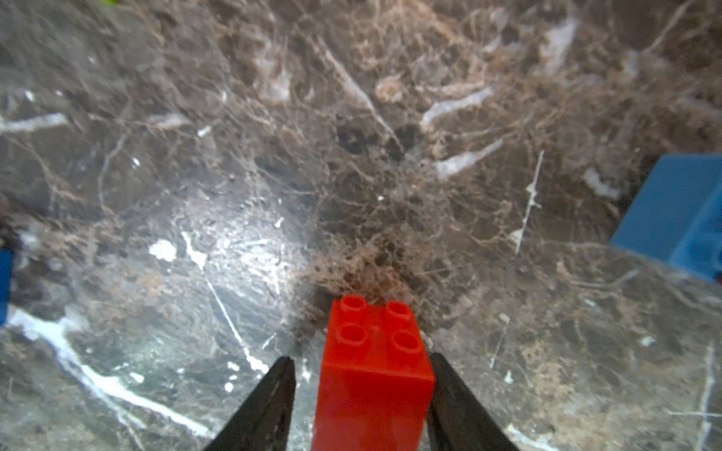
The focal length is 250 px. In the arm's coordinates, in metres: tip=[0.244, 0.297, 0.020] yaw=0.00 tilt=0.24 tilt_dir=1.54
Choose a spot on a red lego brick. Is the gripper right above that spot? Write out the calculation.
Red lego brick: at (375, 363)
Going straight down, the gripper lands at: (361, 368)
Offset right in the picture ~ 0.004 m
Offset up in the picture ~ 0.017 m
Picture right, in the arm's axes = (cos(yaw), sin(yaw)) = (cos(0.00), sin(0.00)) = (1.000, 0.000)
Picture up, in the arm's axes = (-sin(yaw), cos(yaw)) = (0.000, 1.000)
Move = offset right * picture right + offset up * picture up = 0.004 * (1.000, 0.000) + 0.017 * (0.000, 1.000) = (0.004, 0.017) m
Target = tip + move = (0.244, 0.297) + (0.004, 0.017) = (0.248, 0.314) m
Distance to move = sqrt(0.004**2 + 0.017**2) = 0.017 m
Lined up (within 0.02 m)? 0.017 < 0.02, so yes
